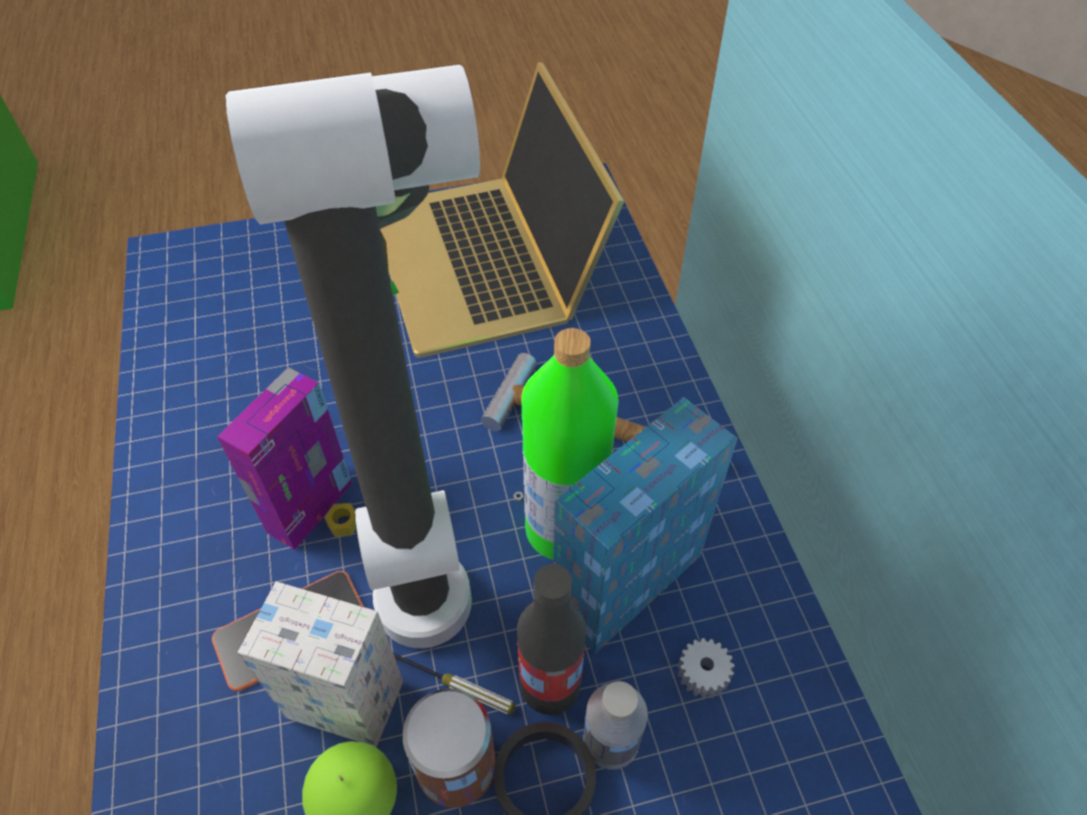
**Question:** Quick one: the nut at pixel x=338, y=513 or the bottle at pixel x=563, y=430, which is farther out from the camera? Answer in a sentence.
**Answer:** Checking the bottle at pixel x=563, y=430 against the nut at pixel x=338, y=513, the farther from the camera turns out to be the nut.

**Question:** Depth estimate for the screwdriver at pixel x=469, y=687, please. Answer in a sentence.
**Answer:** The screwdriver at pixel x=469, y=687 has a depth from the camera of 0.838 metres.

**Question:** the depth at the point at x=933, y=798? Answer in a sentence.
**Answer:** The camera is separated from the point at x=933, y=798 by 1.093 metres.

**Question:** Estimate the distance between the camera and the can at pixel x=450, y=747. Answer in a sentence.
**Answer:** Measured from the camera, the can at pixel x=450, y=747 is 0.708 metres away.

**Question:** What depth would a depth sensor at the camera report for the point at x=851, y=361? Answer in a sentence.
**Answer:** The point at x=851, y=361 lies at roughly 1.081 metres from the camera.

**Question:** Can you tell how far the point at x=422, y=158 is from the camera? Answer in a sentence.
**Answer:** The estimated depth of the point at x=422, y=158 from the camera is 0.572 metres.

